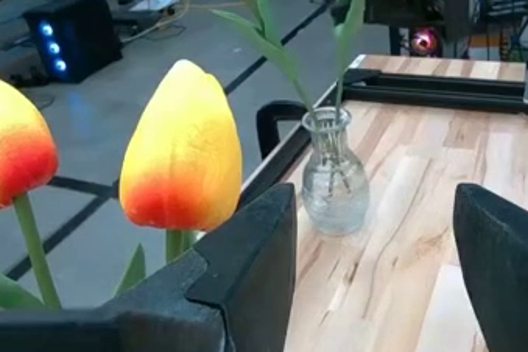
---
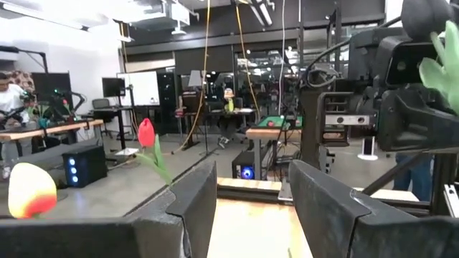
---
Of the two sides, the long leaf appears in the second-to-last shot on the right.
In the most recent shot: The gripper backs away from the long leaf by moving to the right.
